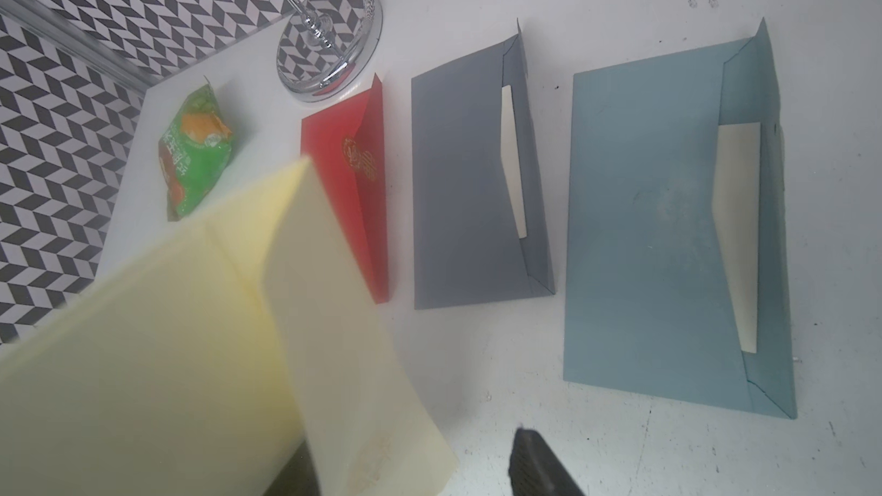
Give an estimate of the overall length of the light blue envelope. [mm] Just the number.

221

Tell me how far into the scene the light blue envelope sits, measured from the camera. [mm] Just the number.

233

